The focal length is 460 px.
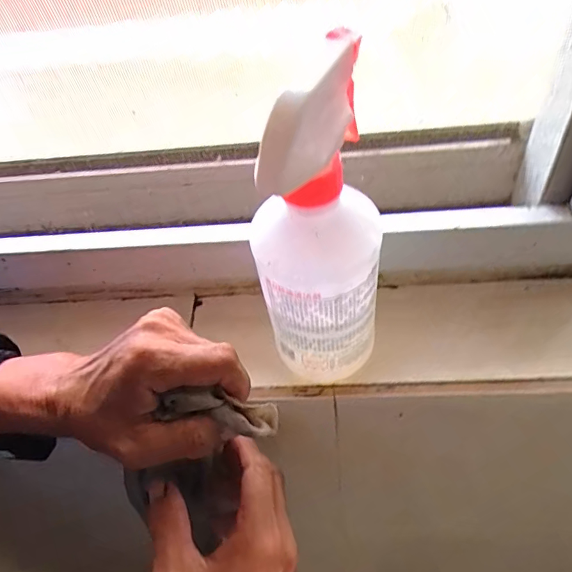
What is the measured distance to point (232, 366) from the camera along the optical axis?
26.6cm

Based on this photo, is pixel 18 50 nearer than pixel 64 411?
Yes

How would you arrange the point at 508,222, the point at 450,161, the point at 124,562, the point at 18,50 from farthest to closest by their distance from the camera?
the point at 124,562 > the point at 450,161 > the point at 508,222 > the point at 18,50

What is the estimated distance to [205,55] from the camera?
0.275m

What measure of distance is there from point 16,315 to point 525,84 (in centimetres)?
47.6

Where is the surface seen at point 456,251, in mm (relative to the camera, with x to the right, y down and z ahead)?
(127, -26, 344)

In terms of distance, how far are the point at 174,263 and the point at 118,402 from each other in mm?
128

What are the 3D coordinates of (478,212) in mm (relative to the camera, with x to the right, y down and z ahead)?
(138, -53, 331)

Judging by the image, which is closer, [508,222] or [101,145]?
[508,222]

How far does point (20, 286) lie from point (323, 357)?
270 mm

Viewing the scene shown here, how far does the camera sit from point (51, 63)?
0.234 m

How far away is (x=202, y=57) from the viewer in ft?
0.907

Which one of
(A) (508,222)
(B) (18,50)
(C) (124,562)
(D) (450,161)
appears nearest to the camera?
(B) (18,50)

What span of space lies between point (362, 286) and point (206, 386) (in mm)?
104

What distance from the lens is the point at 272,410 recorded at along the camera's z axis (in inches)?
11.10

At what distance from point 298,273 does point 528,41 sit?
27.0 cm

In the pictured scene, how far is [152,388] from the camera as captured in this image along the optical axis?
0.257 metres

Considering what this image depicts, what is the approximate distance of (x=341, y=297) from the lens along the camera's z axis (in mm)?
247

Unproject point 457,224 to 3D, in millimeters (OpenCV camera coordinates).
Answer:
(121, -44, 325)

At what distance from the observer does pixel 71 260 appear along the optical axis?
36.2 centimetres

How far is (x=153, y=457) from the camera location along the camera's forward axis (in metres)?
0.261

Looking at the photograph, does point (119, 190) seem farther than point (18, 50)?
Yes

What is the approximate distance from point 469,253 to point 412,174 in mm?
87
